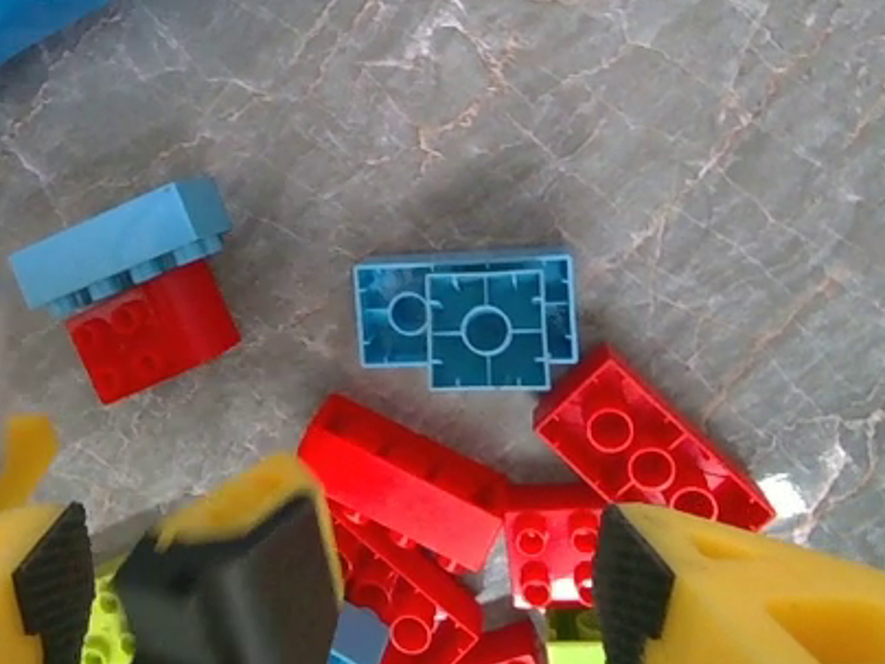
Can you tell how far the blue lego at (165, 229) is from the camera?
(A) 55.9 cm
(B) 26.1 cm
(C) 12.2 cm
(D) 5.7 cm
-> (B)
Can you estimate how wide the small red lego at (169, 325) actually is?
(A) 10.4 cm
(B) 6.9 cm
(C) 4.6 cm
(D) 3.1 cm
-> (D)
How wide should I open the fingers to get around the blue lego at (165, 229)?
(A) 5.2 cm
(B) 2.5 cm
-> (B)
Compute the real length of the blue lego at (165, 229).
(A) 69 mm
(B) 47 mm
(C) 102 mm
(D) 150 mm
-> (A)
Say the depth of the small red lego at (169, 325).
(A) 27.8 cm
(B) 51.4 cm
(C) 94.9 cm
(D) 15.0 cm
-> (A)
